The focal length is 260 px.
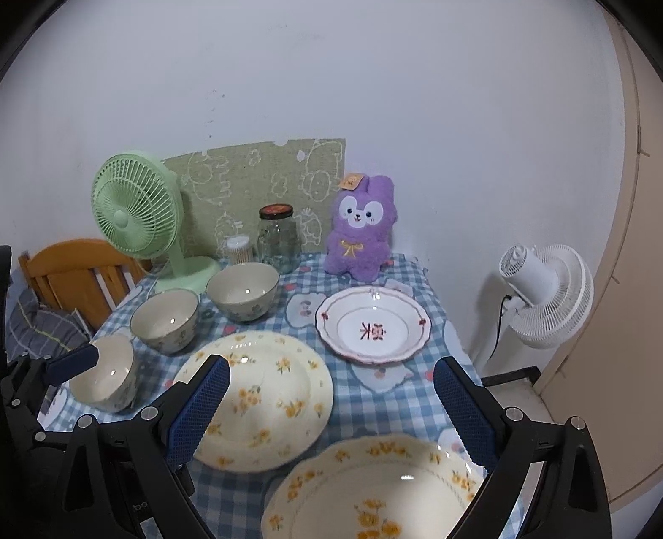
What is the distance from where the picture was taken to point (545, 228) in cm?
60.3

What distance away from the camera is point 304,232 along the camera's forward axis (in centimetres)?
61.3

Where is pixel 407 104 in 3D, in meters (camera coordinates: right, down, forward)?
(0.163, -0.362, 0.467)

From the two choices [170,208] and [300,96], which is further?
[300,96]

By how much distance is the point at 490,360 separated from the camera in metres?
0.914

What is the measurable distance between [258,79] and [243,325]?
1.652ft

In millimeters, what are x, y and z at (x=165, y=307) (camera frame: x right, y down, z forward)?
(-287, 61, 379)

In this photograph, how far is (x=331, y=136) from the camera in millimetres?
506

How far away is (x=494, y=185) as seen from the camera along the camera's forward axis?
551 mm

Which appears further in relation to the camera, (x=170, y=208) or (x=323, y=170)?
(x=323, y=170)

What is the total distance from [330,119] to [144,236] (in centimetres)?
43.0

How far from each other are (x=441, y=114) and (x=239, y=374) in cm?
63.8

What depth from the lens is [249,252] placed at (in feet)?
1.854

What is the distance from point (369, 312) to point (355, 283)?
0.103 meters

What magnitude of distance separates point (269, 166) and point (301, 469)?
0.550 m

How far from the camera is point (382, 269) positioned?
1.873ft

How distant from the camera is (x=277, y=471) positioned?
208 mm

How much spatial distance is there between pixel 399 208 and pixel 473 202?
0.202 meters

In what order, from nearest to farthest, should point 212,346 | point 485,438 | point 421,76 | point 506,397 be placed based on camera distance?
point 485,438 < point 212,346 < point 421,76 < point 506,397

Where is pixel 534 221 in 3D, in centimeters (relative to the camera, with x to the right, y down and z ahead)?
(60.3, -15.4, 59.4)

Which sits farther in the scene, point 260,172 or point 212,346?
point 260,172

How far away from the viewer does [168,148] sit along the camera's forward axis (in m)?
0.486

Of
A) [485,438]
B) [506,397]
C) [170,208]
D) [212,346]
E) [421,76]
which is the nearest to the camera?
[485,438]
